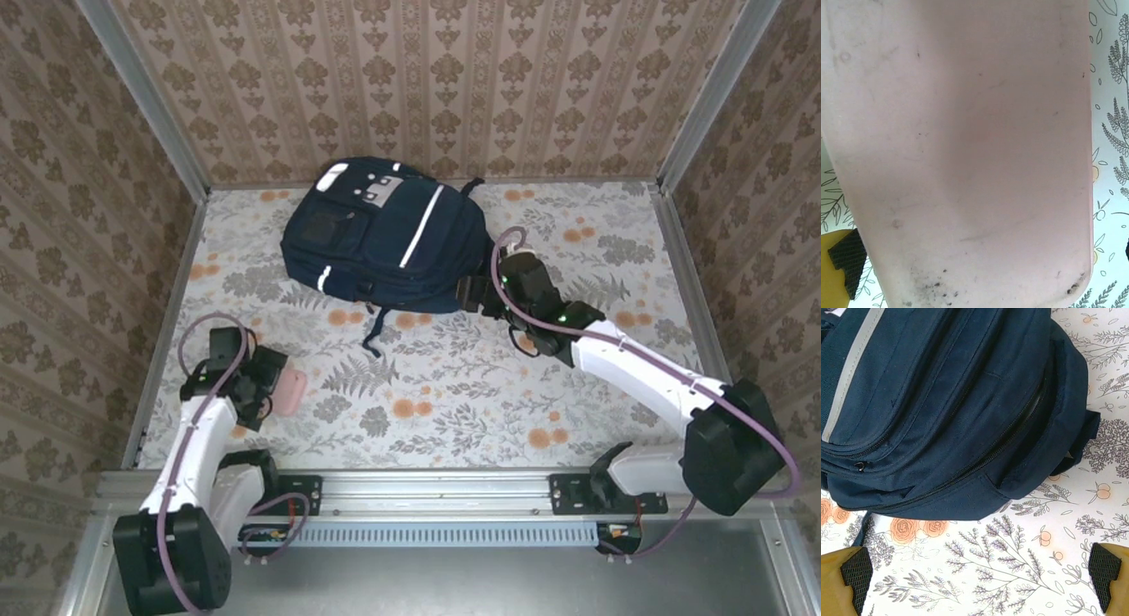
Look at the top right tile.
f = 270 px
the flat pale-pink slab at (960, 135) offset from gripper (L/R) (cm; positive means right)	-1.0
